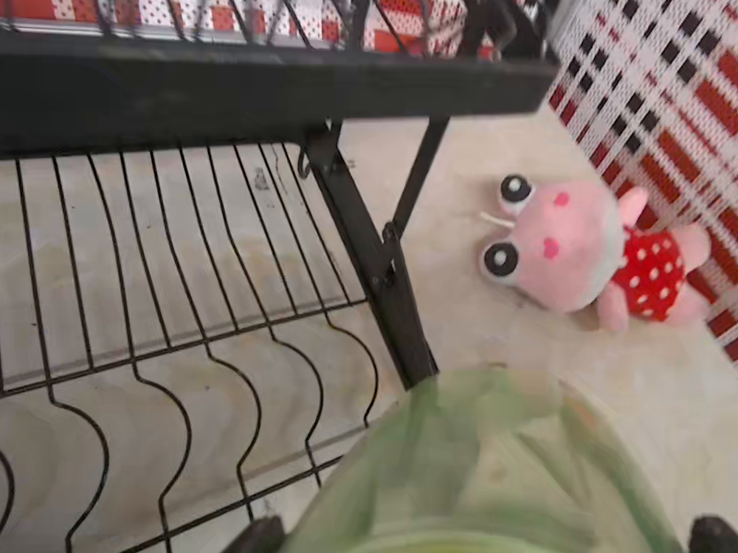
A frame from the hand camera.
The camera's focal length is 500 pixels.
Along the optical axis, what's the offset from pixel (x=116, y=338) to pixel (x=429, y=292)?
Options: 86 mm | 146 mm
86 mm
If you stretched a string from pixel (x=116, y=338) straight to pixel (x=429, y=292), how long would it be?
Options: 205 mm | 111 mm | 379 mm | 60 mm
205 mm
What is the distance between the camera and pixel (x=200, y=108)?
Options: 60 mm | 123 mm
123 mm
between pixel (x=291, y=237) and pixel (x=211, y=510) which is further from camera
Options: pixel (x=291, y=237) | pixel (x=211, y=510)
pixel (x=291, y=237)
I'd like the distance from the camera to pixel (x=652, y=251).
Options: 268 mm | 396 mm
396 mm
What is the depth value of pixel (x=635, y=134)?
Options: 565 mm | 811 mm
565 mm
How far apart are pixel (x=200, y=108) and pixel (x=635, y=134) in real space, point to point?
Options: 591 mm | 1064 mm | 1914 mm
591 mm
